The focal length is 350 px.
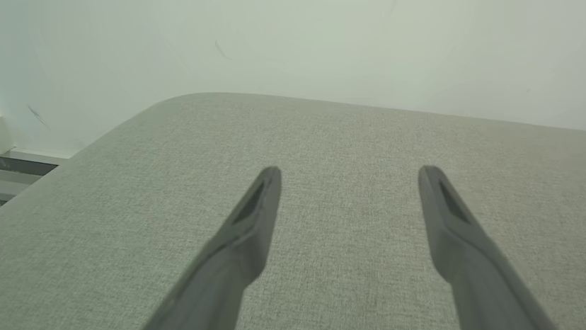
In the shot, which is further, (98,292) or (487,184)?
(487,184)

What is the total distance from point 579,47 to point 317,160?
0.540 m

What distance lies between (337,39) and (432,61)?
0.176 m

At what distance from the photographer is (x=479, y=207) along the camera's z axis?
0.878 ft

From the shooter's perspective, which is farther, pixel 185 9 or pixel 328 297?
pixel 185 9

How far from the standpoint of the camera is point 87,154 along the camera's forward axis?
39.2 centimetres

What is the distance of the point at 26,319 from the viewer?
220mm

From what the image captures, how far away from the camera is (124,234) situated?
0.272 m

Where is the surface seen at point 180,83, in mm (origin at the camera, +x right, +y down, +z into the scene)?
(-225, -165, 732)

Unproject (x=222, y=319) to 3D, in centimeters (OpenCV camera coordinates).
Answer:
(-1.4, 3.2, 7.3)

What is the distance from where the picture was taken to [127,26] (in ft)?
2.295

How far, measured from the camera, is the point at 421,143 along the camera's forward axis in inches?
14.34

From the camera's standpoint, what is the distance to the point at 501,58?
56.0cm

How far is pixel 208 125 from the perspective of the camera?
0.426 meters

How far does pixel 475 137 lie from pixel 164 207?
33.8cm

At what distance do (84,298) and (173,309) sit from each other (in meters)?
0.203

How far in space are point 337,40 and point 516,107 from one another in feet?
1.182

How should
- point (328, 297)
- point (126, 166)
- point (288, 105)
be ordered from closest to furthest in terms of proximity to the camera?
point (328, 297), point (126, 166), point (288, 105)

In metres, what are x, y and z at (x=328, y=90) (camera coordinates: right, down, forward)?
(0.070, -0.145, 0.665)

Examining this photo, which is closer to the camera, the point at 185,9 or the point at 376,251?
the point at 376,251

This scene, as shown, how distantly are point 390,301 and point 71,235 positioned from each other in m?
0.238

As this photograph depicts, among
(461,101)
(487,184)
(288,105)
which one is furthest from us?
(461,101)

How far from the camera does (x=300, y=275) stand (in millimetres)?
230
